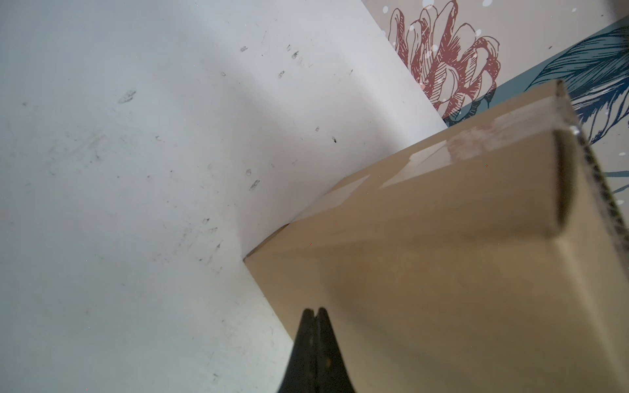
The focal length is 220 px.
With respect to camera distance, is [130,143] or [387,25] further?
[387,25]

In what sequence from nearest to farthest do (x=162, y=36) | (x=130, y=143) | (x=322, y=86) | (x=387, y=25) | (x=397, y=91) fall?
(x=130, y=143) → (x=162, y=36) → (x=322, y=86) → (x=397, y=91) → (x=387, y=25)

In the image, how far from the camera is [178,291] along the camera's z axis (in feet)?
0.45

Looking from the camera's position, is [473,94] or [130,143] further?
[473,94]

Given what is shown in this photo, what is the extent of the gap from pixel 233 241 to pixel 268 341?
7.2 centimetres

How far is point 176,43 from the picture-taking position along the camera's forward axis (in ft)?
0.57

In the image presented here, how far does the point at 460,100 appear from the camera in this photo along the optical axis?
17.40 inches

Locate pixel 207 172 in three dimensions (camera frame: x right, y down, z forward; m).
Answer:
(-0.078, -0.013, 0.164)

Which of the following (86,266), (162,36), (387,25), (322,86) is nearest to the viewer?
(86,266)

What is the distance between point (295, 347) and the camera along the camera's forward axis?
72mm

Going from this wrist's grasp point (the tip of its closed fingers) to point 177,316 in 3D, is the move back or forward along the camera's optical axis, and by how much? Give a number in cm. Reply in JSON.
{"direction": "forward", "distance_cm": 4.0}

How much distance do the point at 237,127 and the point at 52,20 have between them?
11.9 centimetres

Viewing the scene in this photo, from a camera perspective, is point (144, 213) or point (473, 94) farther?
point (473, 94)

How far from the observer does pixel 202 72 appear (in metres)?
0.18

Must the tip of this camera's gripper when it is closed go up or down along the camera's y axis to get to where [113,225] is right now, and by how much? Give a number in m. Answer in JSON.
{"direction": "up", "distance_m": 0.032}

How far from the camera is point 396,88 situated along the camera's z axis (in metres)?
0.36

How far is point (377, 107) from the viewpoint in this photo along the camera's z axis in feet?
1.04

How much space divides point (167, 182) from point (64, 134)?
55mm

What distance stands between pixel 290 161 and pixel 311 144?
0.111 feet

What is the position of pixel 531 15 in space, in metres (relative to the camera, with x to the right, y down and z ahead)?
(0.327, -0.247, 0.330)

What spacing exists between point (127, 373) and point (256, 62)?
23.3 centimetres

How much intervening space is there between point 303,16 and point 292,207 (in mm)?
227

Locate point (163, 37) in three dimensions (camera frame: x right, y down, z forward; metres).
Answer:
(-0.115, -0.111, 0.170)

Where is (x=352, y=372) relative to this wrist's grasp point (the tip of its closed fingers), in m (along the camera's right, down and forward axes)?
(0.021, 0.037, 0.021)

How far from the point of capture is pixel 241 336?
0.495 feet

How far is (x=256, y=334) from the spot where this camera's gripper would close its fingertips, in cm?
8.6

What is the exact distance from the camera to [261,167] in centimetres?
19.0
